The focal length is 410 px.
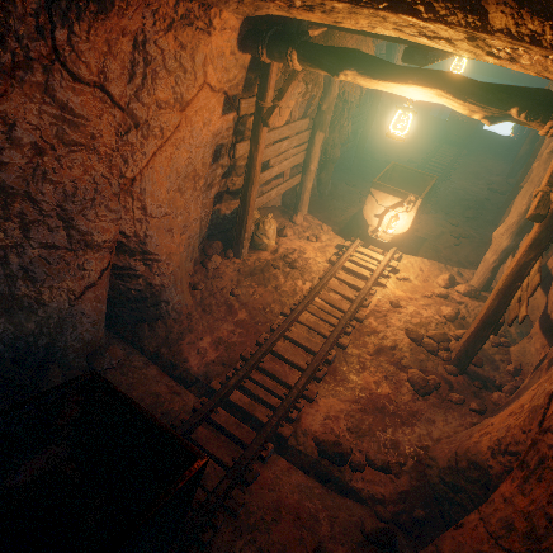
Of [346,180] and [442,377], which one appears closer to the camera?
[442,377]

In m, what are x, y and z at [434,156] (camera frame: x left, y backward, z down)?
(-5.48, -14.46, -4.23)

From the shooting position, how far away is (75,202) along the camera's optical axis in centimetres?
441

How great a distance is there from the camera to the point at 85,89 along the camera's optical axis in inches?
149

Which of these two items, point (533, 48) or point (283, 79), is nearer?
point (533, 48)

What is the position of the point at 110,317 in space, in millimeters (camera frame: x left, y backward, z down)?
(2527, -6039, 619)

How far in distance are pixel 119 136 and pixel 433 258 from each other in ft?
23.7

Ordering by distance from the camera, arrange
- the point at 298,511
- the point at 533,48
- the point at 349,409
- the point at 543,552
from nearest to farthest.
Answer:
1. the point at 533,48
2. the point at 543,552
3. the point at 298,511
4. the point at 349,409

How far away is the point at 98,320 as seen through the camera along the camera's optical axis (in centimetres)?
514

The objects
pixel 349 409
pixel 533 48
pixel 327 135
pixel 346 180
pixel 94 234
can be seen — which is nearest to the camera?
pixel 533 48

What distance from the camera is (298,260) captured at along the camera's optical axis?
7.97 metres

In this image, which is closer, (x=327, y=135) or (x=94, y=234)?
(x=94, y=234)

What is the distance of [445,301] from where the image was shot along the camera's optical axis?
818 cm

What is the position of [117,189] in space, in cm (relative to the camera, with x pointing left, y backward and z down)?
(197, -479, -107)

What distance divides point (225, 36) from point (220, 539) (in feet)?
18.9

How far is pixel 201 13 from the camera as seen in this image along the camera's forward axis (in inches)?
166

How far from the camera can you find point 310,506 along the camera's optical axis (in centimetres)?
443

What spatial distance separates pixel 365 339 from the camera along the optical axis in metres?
6.91

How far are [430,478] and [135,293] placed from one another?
4.45 m

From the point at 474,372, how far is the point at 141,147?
19.7 ft

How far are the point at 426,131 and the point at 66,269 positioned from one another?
1764 centimetres

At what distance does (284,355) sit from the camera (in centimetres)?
609

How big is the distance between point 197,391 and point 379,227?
5.15 metres
